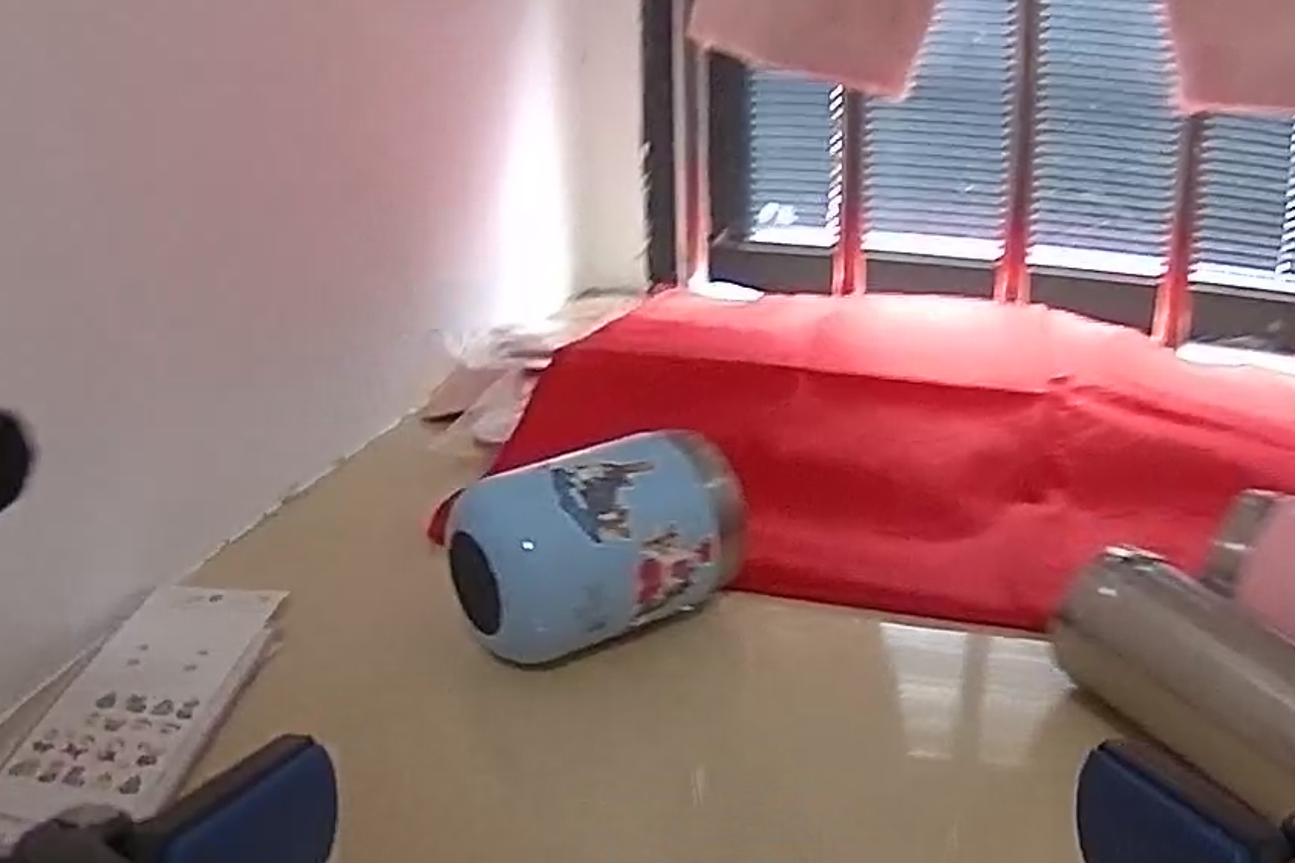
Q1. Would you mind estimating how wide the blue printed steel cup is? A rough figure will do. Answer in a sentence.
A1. A gripper closing on the blue printed steel cup needs an opening of about 8 cm.

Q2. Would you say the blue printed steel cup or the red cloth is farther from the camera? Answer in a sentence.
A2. For the blue printed steel cup versus the red cloth, the deeper object is the red cloth.

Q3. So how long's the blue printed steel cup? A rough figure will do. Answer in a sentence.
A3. A ruler laid along the blue printed steel cup would read about 13 cm.

